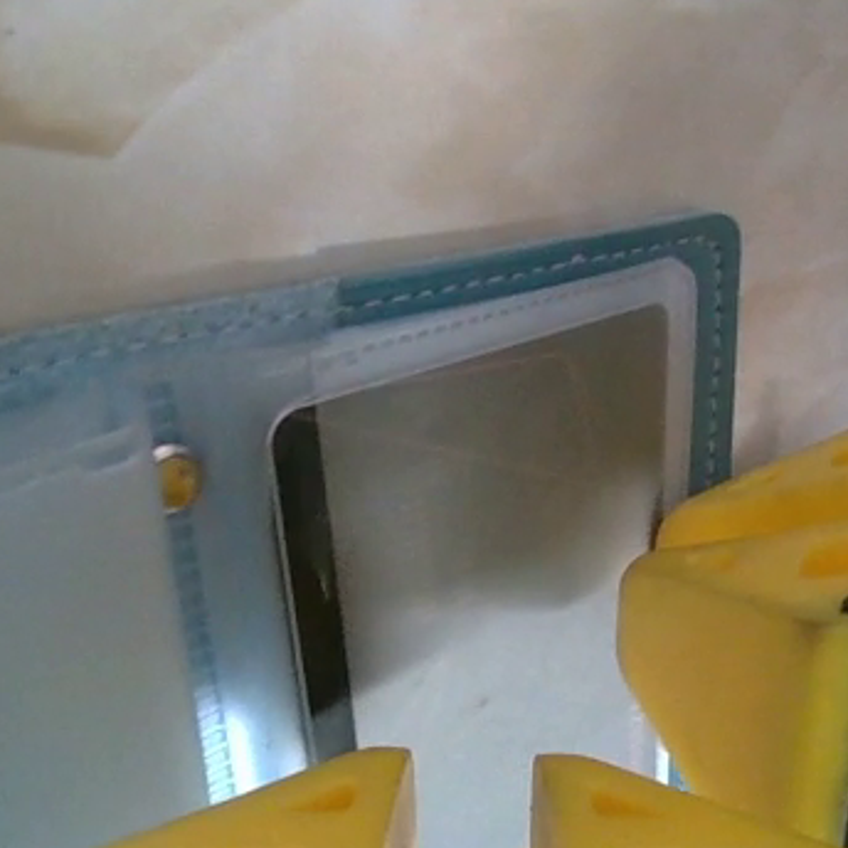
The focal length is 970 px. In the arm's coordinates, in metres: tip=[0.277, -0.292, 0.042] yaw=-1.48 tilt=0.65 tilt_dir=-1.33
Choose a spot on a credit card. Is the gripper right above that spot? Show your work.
Credit card: pixel (484, 486)
Where the gripper would land: (346, 679)
Error right in the image ≈ 0.020 m
Error up in the image ≈ 0.019 m
Image right, in the arm's axes = (cos(yaw), sin(yaw)) = (cos(-1.48), sin(-1.48)) = (0.091, -0.996)
Image up, in the arm's axes = (-sin(yaw), cos(yaw)) = (0.996, 0.091)
Move = error right × image right + error up × image up = 0.020 × (0.091, -0.996) + 0.019 × (0.996, 0.091) = (0.021, -0.018) m
Target = tip + move = (0.277, -0.292) + (0.021, -0.018) = (0.298, -0.310) m
Distance to move = √(0.021² + (-0.018)²) = 0.028 m
Lined up (within 0.02 m)? 0.028 ≥ 0.02, so no
